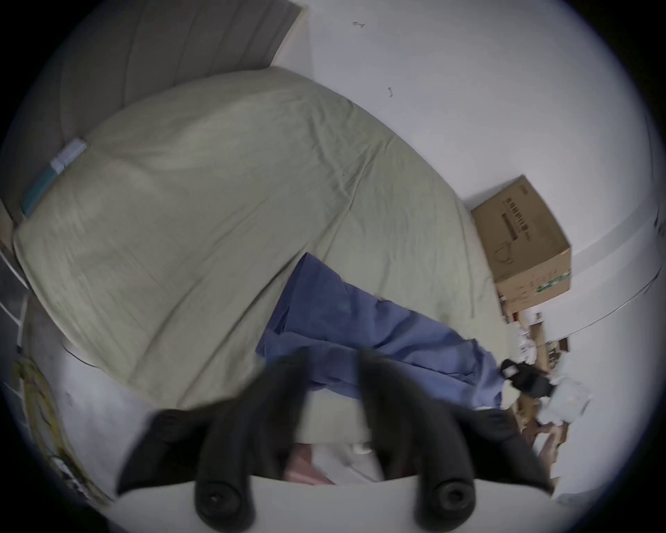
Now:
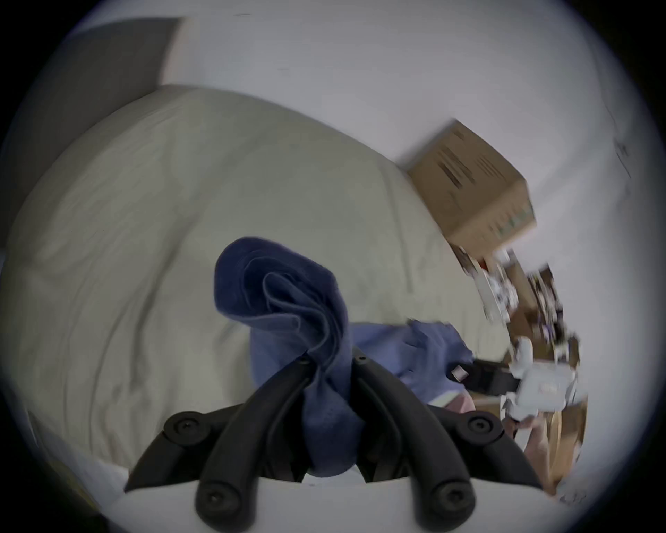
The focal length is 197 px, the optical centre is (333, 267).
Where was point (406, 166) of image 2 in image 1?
[471, 206]
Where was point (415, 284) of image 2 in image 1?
[474, 311]
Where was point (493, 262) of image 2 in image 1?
[523, 319]
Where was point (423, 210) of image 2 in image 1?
[481, 253]
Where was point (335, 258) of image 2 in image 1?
[435, 271]
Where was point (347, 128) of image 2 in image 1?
[433, 161]
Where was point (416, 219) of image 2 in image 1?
[477, 259]
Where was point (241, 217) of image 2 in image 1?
[381, 215]
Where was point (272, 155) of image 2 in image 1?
[390, 170]
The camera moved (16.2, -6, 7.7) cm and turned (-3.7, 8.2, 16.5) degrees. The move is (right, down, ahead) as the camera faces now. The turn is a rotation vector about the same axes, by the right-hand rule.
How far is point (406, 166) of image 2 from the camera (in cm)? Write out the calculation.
Same point in image 1: (471, 206)
Lens distortion: too large to triangulate
Depth by eye ≈ 110.8 cm
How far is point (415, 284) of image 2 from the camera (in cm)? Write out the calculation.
Same point in image 1: (474, 311)
Lens distortion: too large to triangulate
Depth by eye ≈ 48.0 cm
